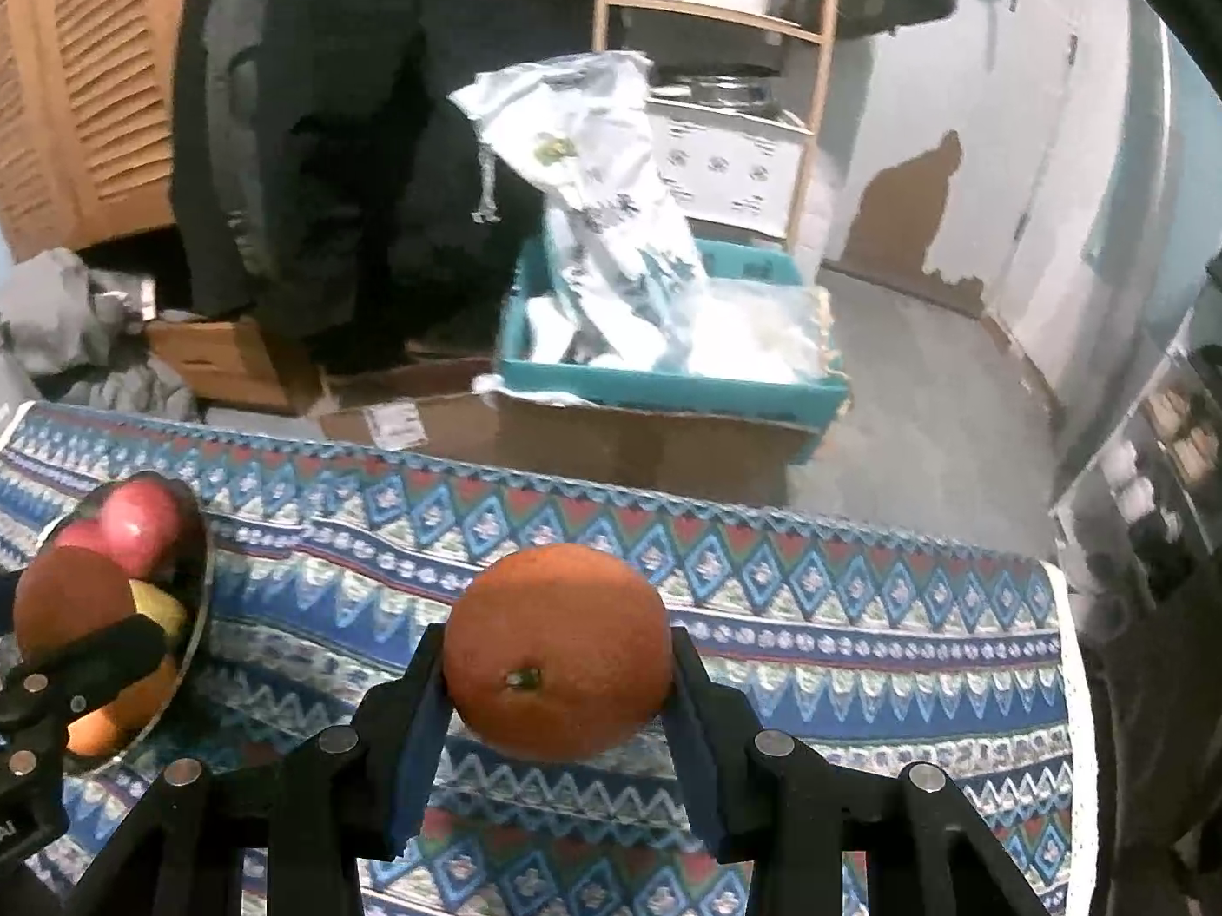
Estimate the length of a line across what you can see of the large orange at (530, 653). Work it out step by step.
True size ≈ 4.3 cm
Endpoints: (443, 653), (671, 653)
Size in pixels = 671 - 443 = 228 px
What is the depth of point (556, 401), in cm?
50.8
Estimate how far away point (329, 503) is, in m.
0.341
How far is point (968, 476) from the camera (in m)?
0.914
